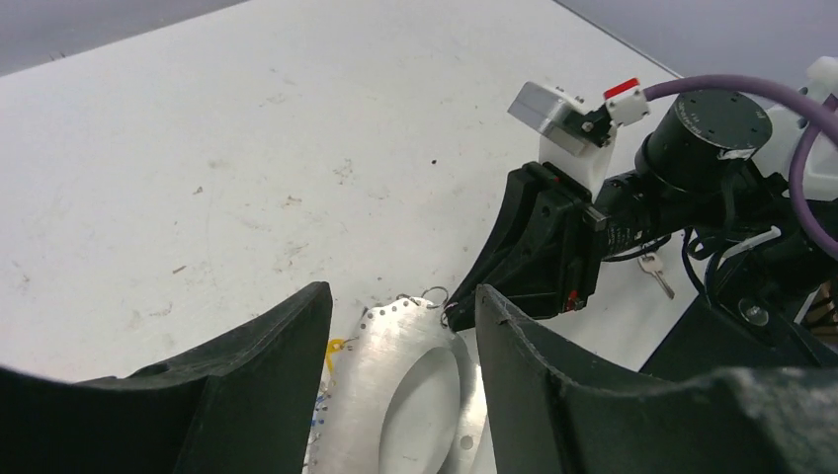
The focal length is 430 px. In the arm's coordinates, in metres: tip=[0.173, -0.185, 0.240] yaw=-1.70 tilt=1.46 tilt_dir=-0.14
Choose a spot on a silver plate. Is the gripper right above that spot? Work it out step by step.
Silver plate: at (402, 336)
Going straight down, the gripper lands at: (375, 415)
Error right in the image: about 0.017 m
Error up in the image: about 0.057 m
Image right, in the arm's axes = (cos(yaw), sin(yaw)) = (cos(-1.70), sin(-1.70)) = (-0.129, -0.992)
Image up, in the arm's axes = (-sin(yaw), cos(yaw)) = (0.992, -0.129)
Move = error right * image right + error up * image up = 0.017 * (-0.129, -0.992) + 0.057 * (0.992, -0.129) = (0.054, -0.024) m
Goal = tip + move = (0.173, -0.185) + (0.054, -0.024) = (0.227, -0.209) m
Length of the move = sqrt(0.054^2 + (-0.024)^2) = 0.059 m
Lined up (within 0.02 m)? 0.059 >= 0.02, so no
